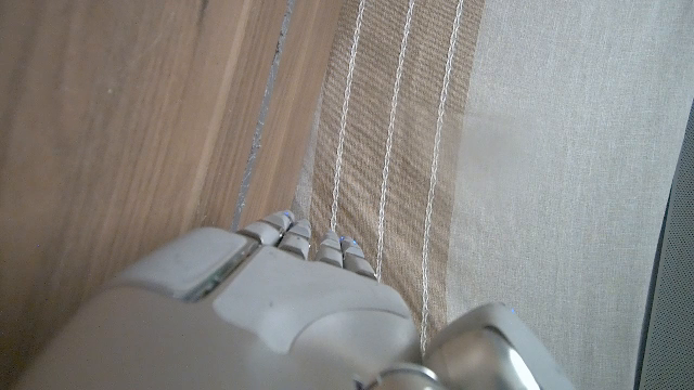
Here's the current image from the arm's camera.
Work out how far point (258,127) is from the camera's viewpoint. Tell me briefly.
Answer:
Along the camera's viewing axis, point (258,127) is 0.258m out.
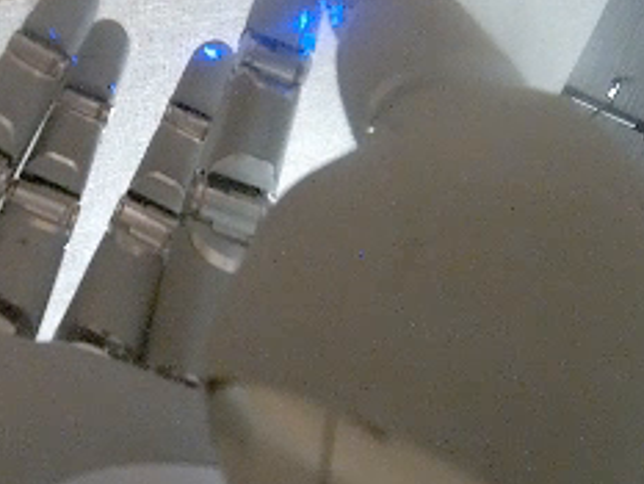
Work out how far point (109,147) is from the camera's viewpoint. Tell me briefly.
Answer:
Along the camera's viewing axis, point (109,147) is 0.667m out.
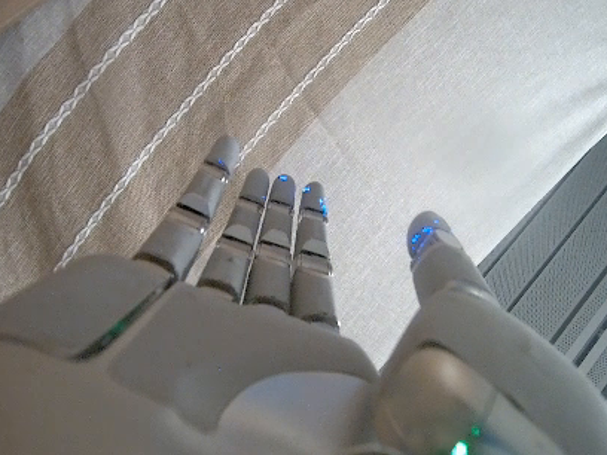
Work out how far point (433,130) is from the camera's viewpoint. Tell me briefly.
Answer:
Along the camera's viewing axis, point (433,130) is 0.668m out.
